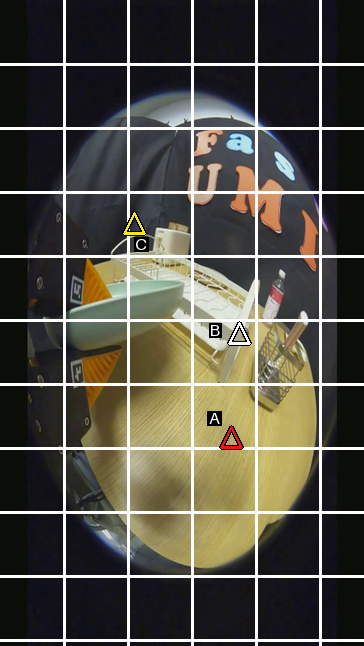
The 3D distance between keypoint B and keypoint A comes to 10.8 cm.
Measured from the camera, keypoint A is 12.8 cm away.
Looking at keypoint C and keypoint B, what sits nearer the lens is keypoint B.
